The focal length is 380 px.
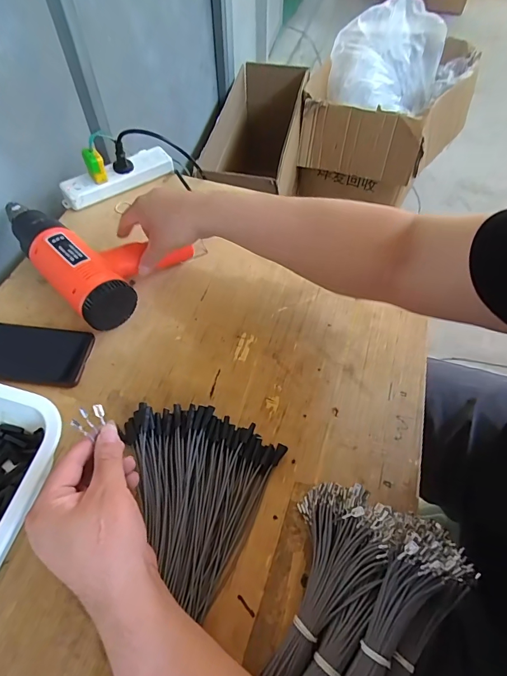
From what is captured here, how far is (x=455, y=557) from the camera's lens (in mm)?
310

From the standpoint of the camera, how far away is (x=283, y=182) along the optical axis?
147.9 centimetres

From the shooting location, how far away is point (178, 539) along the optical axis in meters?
0.36

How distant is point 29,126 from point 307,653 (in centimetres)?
78.2

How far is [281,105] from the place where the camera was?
4.565 ft

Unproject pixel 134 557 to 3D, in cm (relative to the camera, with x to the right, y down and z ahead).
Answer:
(-8.7, 15.9, 27.6)

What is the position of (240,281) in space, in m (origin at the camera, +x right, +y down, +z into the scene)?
(-0.020, -0.084, 0.570)

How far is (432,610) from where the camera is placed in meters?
0.33

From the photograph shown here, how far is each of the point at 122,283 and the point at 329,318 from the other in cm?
27.9

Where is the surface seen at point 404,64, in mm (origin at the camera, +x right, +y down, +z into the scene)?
(569, -1033, 1432)

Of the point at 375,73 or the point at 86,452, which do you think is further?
the point at 375,73

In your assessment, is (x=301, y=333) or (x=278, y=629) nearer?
(x=278, y=629)

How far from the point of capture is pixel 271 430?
0.45 metres

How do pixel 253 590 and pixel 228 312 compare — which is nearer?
pixel 253 590

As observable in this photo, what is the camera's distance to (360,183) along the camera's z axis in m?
1.43

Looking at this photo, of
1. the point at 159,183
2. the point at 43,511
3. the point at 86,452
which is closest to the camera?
the point at 43,511

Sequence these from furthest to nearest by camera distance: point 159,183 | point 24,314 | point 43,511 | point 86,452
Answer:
point 159,183 > point 24,314 > point 86,452 > point 43,511

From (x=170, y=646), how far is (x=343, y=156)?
4.670 feet

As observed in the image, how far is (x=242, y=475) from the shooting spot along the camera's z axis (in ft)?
1.30

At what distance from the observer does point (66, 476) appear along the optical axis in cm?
30.5

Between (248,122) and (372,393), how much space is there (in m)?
1.32

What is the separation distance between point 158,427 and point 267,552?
0.552ft

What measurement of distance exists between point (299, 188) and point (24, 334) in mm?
1260
